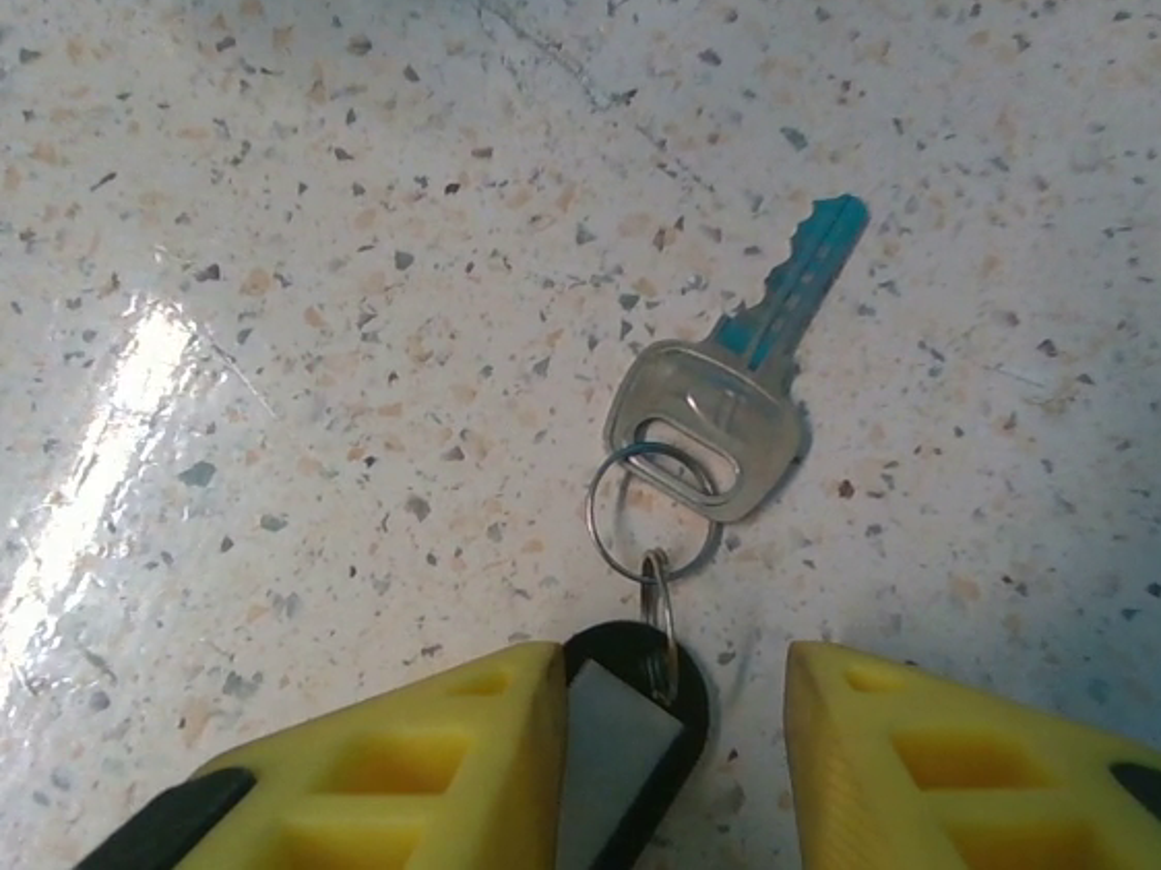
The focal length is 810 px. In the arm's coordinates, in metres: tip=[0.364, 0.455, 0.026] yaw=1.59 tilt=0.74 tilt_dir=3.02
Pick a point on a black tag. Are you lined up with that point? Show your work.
Black tag: at (618, 726)
Where the gripper would land, going straight down: (666, 676)
Offset right in the picture ≈ -0.006 m
Offset up in the picture ≈ -0.006 m
Picture right, in the arm's axes = (cos(yaw), sin(yaw)) = (cos(1.59), sin(1.59)) = (-0.019, 1.000)
Picture up, in the arm's axes = (-sin(yaw), cos(yaw)) = (-1.000, -0.019)
Move = offset right × picture right + offset up × picture up = -0.006 × (-0.019, 1.000) + (-0.006) × (-1.000, -0.019) = (0.006, -0.006) m
Goal = tip + move = (0.364, 0.455) + (0.006, -0.006) = (0.370, 0.449) m
Length of the move = √(0.006² + (-0.006)²) = 0.008 m
Lined up (within 0.02 m)? 0.008 < 0.02, so yes
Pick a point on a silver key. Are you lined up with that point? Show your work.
Silver key: at (713, 420)
Where the gripper would land, going straight down: (666, 676)
Offset right in the picture ≈ 0.007 m
Offset up in the picture ≈ 0.034 m
Picture right, in the arm's axes = (cos(yaw), sin(yaw)) = (cos(1.59), sin(1.59)) = (-0.019, 1.000)
Picture up, in the arm's axes = (-sin(yaw), cos(yaw)) = (-1.000, -0.019)
Move = offset right × picture right + offset up × picture up = 0.007 × (-0.019, 1.000) + 0.034 × (-1.000, -0.019) = (-0.034, 0.006) m
Goal = tip + move = (0.364, 0.455) + (-0.034, 0.006) = (0.330, 0.461) m
Length of the move = √((-0.034)² + 0.006²) = 0.035 m
Lined up (within 0.02 m)? 0.035 ≥ 0.02, so no
